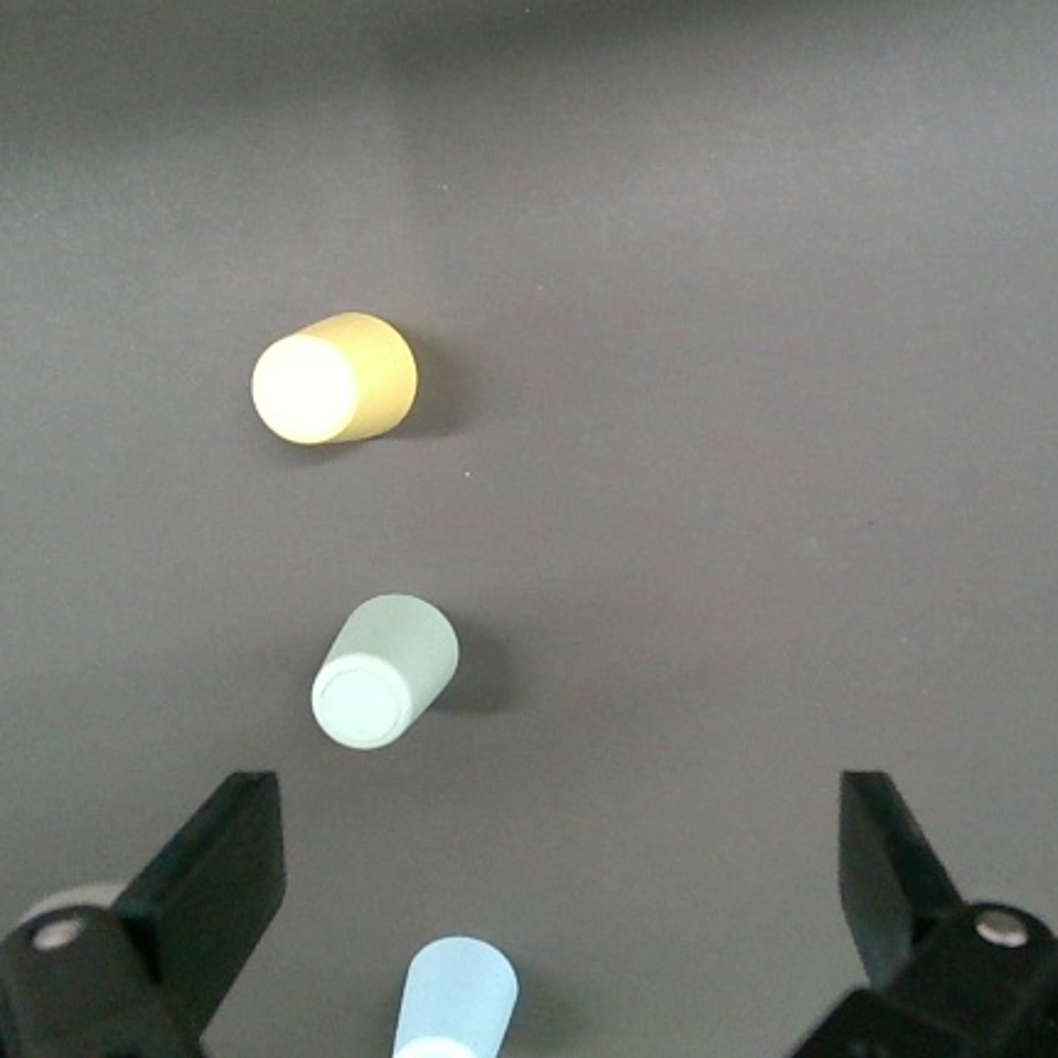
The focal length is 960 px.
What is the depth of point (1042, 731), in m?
0.607
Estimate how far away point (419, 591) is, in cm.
60.2
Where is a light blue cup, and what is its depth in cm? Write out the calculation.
Position in the image: (458, 997)
Opposite edges: (404, 993), (512, 1008)
Size in pixels = √((512 - 404)² + (1008 - 993)²) = 109 px
Physical size ≈ 7.0 cm
Distance = focal length × physical size / size in pixels = 960 × 7.0 / 109 = 61.7 cm
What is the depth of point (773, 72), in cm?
54.2
